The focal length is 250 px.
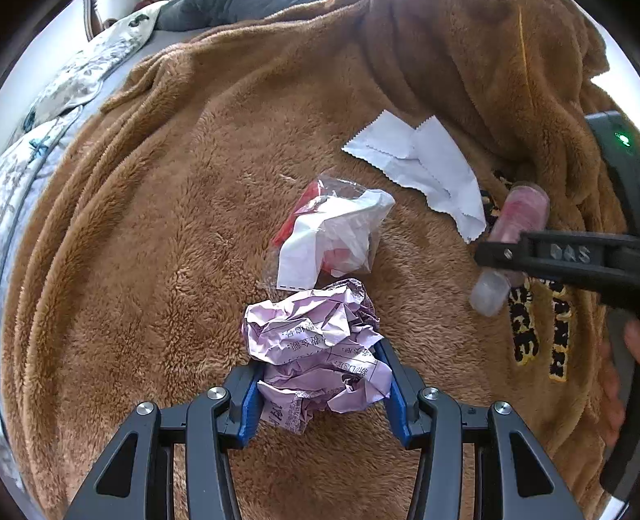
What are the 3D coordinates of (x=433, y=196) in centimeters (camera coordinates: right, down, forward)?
(9.8, -5.7, 20.1)

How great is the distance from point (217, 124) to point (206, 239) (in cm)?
12.5

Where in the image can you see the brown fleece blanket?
[157,241]

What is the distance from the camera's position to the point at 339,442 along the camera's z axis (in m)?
0.119

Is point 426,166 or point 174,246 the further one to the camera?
point 426,166

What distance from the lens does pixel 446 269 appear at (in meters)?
0.176

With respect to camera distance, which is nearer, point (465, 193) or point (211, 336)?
point (211, 336)

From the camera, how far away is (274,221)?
170mm

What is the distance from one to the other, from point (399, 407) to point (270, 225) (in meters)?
0.136

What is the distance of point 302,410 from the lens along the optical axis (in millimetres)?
82

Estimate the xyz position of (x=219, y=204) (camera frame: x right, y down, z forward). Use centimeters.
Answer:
(-7.4, -4.2, 17.3)

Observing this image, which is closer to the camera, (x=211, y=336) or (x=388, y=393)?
(x=388, y=393)

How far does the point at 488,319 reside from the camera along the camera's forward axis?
0.164 metres

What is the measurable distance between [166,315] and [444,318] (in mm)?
187

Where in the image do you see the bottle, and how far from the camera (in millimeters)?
(521, 212), 145 millimeters

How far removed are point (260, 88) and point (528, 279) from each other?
345mm

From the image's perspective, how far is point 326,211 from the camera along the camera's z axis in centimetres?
13.8

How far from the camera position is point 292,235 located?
13.0cm

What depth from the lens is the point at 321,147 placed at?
7.99 inches

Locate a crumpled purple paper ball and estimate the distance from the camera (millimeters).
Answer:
(317, 347), 81 millimeters
